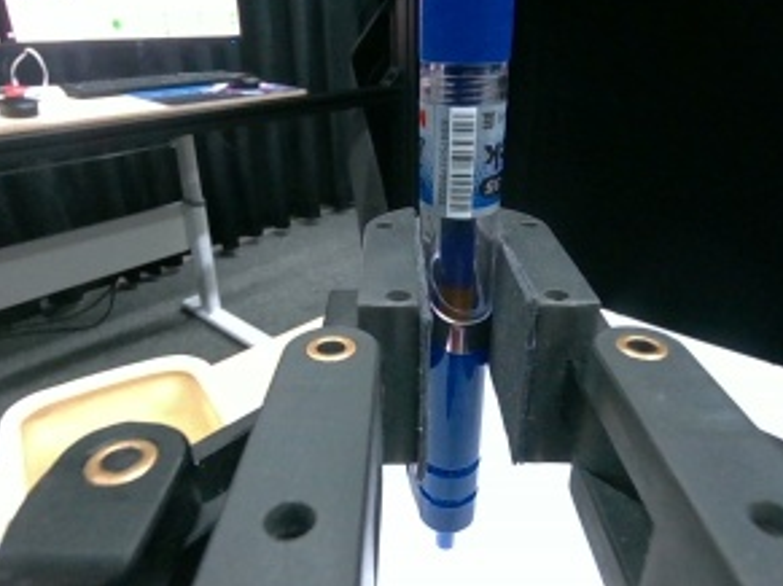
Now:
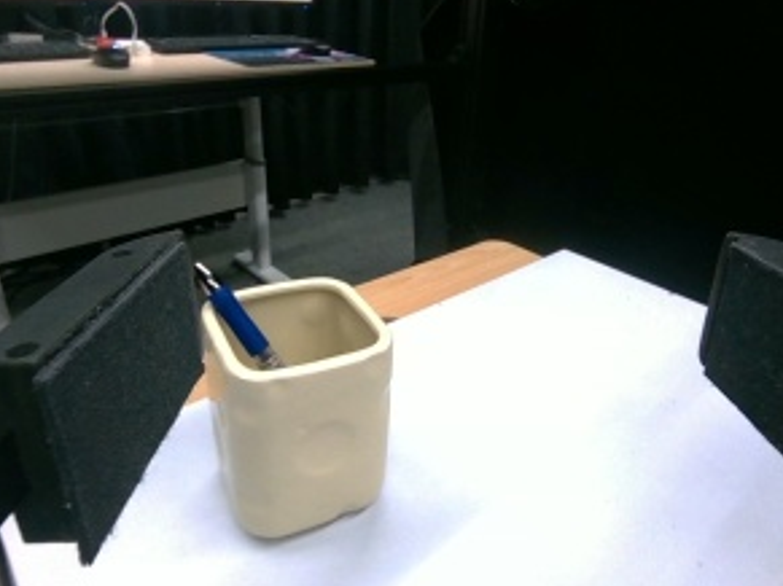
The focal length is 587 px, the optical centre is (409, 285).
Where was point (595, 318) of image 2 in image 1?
hidden
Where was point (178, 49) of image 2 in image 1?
[97, 93]
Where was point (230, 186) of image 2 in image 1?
[170, 230]
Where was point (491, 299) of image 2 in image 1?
hidden
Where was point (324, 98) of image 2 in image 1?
[265, 131]
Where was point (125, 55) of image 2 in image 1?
[32, 103]
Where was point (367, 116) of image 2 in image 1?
[311, 146]
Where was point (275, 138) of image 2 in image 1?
[217, 176]
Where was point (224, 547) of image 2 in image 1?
out of view
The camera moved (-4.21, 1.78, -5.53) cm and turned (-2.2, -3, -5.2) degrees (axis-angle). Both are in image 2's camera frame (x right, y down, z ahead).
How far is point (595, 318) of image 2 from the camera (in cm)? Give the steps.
In image 1: hidden, so can't triangulate
Depth: about 52.2 cm
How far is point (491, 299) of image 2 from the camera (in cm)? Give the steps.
In image 1: hidden, so can't triangulate
Depth: about 54.5 cm
